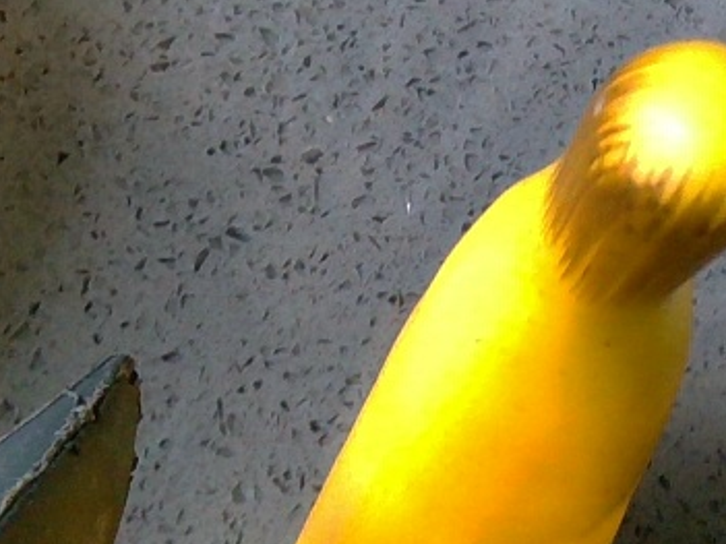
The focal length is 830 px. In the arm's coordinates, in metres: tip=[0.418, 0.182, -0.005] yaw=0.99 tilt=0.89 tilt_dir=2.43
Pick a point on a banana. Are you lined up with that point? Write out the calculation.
Banana: pixel (464, 520)
Where the gripper would land if it went straight down: (476, 384)
Offset right in the image ≈ -0.003 m
Offset up in the image ≈ -0.015 m
Image right, in the arm's axes = (cos(yaw), sin(yaw)) = (cos(0.99), sin(0.99)) = (0.549, 0.836)
Image up, in the arm's axes = (-sin(yaw), cos(yaw)) = (-0.836, 0.549)
Move = offset right × image right + offset up × image up = -0.003 × (0.549, 0.836) + (-0.015) × (-0.836, 0.549) = (0.011, -0.011) m
New position = tip + move = (0.418, 0.182) + (0.011, -0.011) = (0.429, 0.171) m
Distance to move = √(0.011² + (-0.011)²) = 0.016 m
Lined up (within 0.02 m)? 0.016 < 0.02, so yes
